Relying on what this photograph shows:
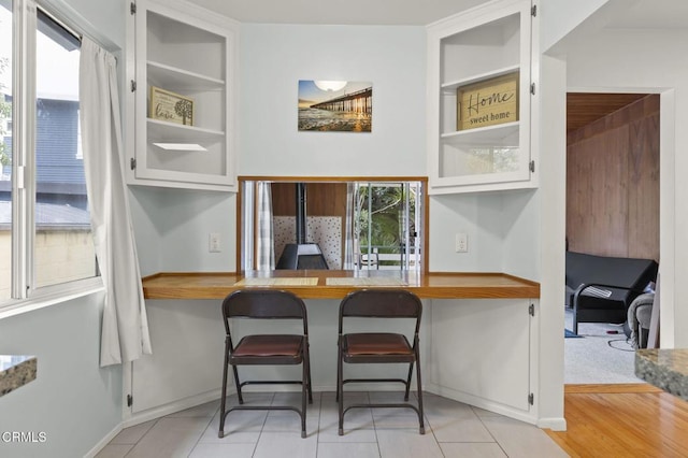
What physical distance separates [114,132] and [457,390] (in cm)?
249

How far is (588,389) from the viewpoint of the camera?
9.04ft

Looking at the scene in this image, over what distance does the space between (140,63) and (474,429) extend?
9.06 feet

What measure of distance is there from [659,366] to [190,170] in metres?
2.46

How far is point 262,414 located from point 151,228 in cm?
131

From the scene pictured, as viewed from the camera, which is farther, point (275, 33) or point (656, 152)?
point (656, 152)

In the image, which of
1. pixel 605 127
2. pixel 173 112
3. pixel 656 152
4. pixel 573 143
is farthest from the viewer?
pixel 573 143

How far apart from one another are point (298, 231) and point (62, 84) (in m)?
1.62

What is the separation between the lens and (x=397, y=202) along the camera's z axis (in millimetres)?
3018

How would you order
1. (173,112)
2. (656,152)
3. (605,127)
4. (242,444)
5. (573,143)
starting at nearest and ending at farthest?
1. (242,444)
2. (173,112)
3. (656,152)
4. (605,127)
5. (573,143)

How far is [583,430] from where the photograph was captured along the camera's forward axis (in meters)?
2.22

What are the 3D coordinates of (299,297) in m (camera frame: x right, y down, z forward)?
(-0.24, 0.36, 2.12)

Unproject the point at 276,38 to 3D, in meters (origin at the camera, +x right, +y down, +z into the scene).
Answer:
(-0.44, -1.26, 2.62)

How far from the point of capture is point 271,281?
7.91 ft

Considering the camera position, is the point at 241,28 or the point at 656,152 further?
the point at 656,152

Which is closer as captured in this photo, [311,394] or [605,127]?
[311,394]

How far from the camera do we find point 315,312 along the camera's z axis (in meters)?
2.67

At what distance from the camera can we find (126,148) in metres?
2.21

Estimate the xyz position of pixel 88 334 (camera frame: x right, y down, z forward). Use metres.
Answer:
(-1.20, 0.50, 1.87)

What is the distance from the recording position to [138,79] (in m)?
2.24

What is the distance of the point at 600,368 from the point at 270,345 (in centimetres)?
269

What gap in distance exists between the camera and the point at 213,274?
104 inches

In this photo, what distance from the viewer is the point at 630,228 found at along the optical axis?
14.7ft
